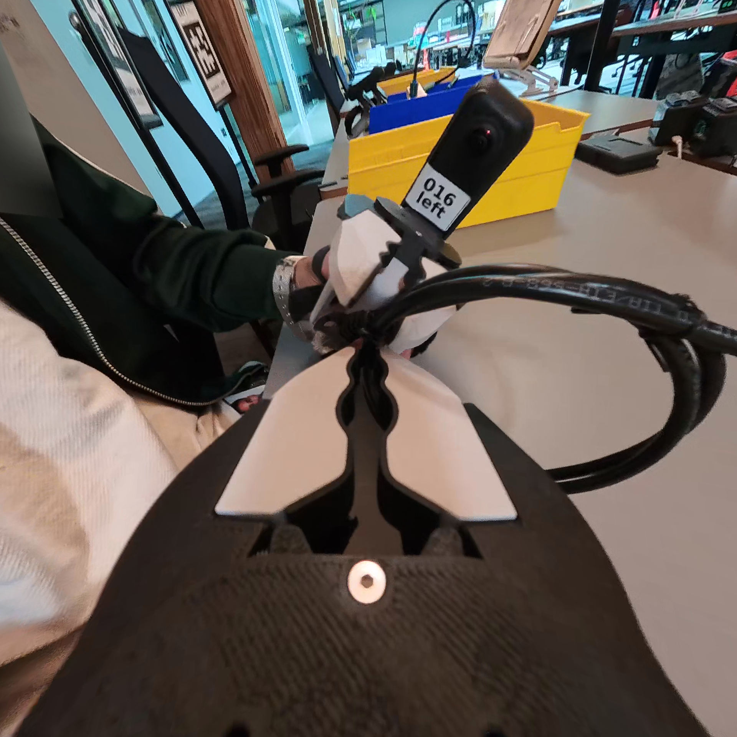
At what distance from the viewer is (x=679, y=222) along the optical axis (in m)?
0.345

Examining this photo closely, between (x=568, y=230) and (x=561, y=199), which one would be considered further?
(x=561, y=199)

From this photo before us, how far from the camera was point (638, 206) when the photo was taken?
389mm

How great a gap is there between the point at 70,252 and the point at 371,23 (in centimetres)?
683.6

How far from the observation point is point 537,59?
323.1 centimetres

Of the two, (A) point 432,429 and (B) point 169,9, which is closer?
(A) point 432,429

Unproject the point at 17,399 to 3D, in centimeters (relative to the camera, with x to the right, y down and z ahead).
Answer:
(-22.7, 2.0, 20.0)

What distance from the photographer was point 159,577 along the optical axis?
0.177ft

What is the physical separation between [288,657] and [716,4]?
130.88 inches

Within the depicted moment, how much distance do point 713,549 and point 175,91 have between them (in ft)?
4.899

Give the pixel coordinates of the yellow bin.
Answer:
[403,157]

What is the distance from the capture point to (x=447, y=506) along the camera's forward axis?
0.067 meters

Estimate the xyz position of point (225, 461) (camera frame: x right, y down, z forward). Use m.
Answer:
(-0.035, 0.023, 0.075)

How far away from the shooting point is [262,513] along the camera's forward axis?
0.064 meters

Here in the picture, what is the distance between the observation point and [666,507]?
0.540ft

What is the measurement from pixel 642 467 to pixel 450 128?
20.3 cm

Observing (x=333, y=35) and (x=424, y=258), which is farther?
(x=333, y=35)

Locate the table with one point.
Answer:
(598, 359)

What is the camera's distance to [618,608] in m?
0.052
